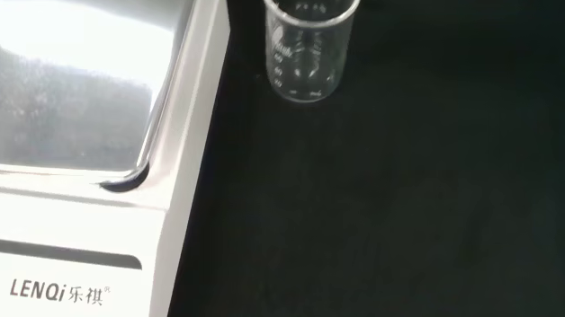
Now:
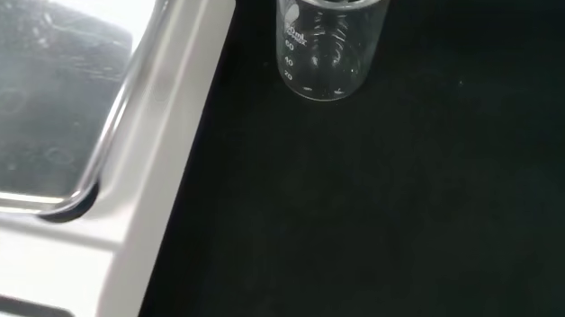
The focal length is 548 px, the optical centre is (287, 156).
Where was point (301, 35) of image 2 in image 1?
[288, 49]
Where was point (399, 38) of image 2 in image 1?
[363, 50]
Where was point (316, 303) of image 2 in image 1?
[313, 256]
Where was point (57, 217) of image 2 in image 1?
[120, 188]
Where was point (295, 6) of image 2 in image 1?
[280, 28]
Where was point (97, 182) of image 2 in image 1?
[147, 162]
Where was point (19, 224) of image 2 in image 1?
[89, 197]
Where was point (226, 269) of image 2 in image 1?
[240, 236]
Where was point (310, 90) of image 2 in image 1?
[296, 92]
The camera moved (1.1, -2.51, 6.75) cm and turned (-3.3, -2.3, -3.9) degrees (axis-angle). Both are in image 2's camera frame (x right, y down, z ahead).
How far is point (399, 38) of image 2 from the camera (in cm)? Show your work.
In image 1: (363, 50)
Lens distortion: small
Corrected for the turn = (363, 50) rotated by (3.3, 2.3, 3.9) degrees = (395, 22)
Parallax in y = 22 - 38 = -16 px
Pixels from centre = 22 - 156 = -134 px
Depth = (focal length * move down - pixels from centre * move ahead) / parallax = (548 * (-2.51) - (-134) * 6.75) / (-16) = (-1375.48 - (-904.5)) / (-16) = -470.98 / (-16) = 29.4 cm
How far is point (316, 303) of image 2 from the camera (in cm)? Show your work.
In image 1: (313, 256)
Lens distortion: small
Corrected for the turn = (313, 256) rotated by (3.3, 2.3, 3.9) degrees = (329, 226)
Parallax in y = 226 - 303 = -77 px
Pixels from centre = 226 - 156 = 70 px
Depth = (focal length * move down - pixels from centre * move ahead) / parallax = (548 * (-2.51) - 70 * 6.75) / (-77) = (-1375.48 - 472.5) / (-77) = -1847.98 / (-77) = 24.0 cm
